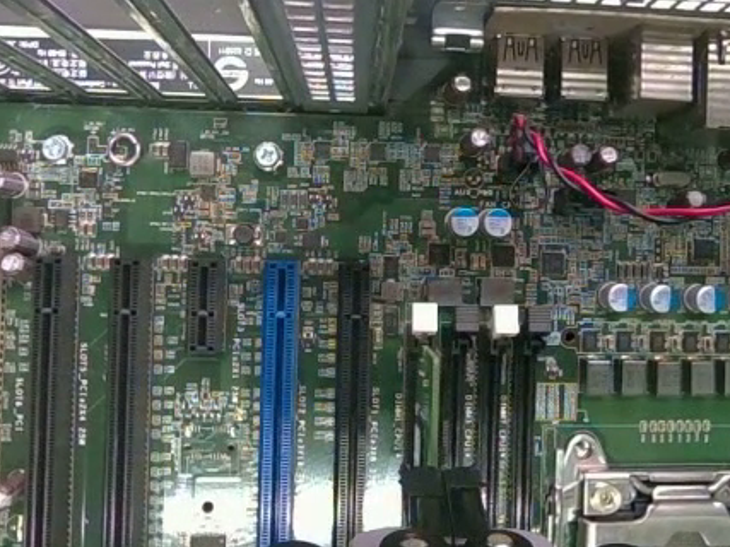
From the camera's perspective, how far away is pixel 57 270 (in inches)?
7.44

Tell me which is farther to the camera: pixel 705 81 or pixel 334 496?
pixel 334 496

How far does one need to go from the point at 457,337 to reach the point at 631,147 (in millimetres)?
79

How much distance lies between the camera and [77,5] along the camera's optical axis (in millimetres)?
119

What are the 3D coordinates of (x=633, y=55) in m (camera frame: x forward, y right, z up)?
(0.171, 0.071, 0.058)

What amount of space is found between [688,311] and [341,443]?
0.110 m

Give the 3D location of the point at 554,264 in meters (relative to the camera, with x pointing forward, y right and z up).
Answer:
(0.195, 0.056, 0.003)

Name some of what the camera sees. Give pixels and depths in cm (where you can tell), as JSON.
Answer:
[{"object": "loose red wire", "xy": [694, 212]}, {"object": "motherboard", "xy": [293, 161], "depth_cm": 19.4}, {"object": "socket", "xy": [684, 505], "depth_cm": 19.1}]

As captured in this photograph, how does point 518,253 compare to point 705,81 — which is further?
point 518,253

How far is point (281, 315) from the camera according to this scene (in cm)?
19.0

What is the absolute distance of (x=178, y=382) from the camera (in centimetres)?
19.6

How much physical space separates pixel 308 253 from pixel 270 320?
0.071ft

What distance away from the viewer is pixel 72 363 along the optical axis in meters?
0.194

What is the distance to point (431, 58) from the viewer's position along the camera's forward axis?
0.600ft

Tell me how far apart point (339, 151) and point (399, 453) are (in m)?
0.089

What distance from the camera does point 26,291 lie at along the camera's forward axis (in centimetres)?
19.5

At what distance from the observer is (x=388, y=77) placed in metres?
0.161
